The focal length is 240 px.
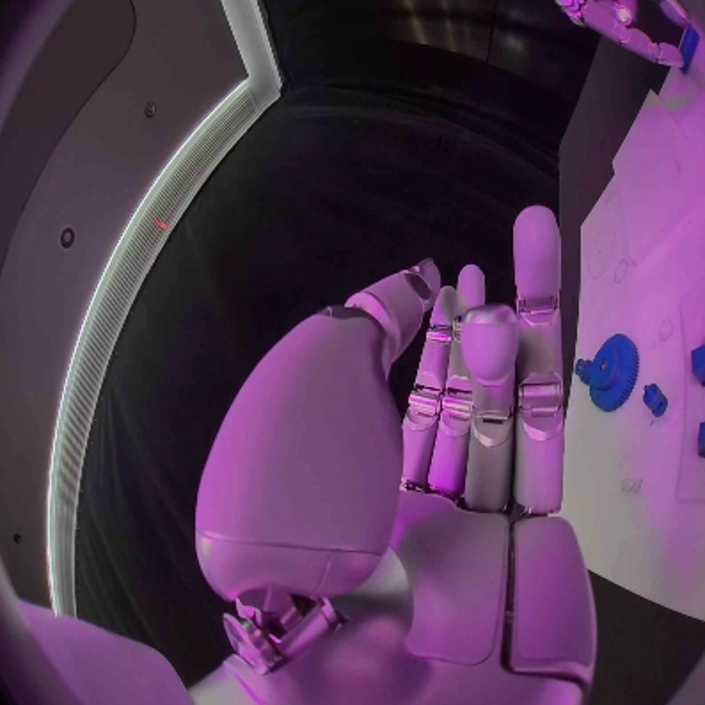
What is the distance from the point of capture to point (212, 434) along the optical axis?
66.0 centimetres

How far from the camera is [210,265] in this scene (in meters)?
0.850

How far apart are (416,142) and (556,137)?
66.6cm

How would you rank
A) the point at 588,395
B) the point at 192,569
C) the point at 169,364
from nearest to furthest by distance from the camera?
the point at 588,395
the point at 192,569
the point at 169,364

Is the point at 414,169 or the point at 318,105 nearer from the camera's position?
the point at 414,169

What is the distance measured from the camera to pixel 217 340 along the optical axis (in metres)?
0.744

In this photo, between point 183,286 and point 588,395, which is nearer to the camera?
point 588,395

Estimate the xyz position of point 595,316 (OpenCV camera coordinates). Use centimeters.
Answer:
(29.2, -3.5, 19.5)

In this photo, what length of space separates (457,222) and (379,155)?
15.28 inches

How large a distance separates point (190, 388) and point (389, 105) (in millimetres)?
1240

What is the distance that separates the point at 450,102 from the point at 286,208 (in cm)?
84.9

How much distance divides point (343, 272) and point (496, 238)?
0.466 m

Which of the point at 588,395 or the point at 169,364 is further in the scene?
the point at 169,364

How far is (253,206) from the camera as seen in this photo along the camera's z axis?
87.6 centimetres

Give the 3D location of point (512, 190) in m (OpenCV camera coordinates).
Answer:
(0.537, -0.450, 0.637)

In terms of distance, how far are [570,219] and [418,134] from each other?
27.67 inches

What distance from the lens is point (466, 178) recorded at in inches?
27.01

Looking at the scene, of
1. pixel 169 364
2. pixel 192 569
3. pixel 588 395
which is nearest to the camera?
pixel 588 395

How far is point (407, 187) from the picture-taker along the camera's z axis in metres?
0.723

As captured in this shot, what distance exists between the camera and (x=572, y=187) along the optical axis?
1.060 ft

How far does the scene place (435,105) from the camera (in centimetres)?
82.5

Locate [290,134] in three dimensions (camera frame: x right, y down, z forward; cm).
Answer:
(-32.3, -84.2, 97.5)

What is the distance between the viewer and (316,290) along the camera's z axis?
0.693 meters
